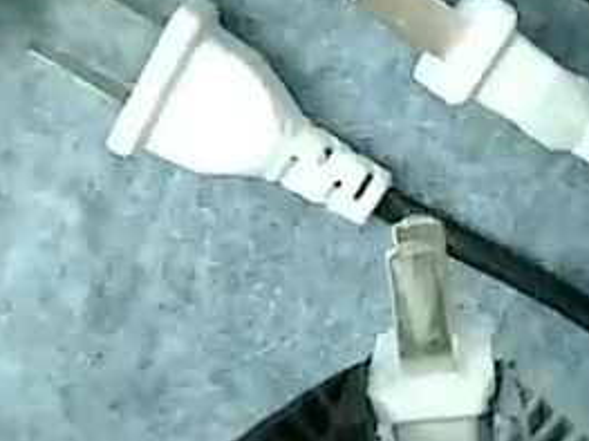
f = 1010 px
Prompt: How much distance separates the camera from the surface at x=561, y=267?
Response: Maybe 15.5 cm.

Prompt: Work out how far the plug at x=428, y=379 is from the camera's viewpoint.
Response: Estimated at 12.5 cm.

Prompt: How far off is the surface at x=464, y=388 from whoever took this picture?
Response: About 12.3 cm.

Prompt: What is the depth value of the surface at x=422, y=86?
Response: The camera is 14.8 cm from the surface at x=422, y=86.

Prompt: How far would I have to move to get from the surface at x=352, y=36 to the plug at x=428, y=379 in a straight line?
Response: ~5.2 cm

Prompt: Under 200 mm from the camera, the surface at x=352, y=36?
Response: yes

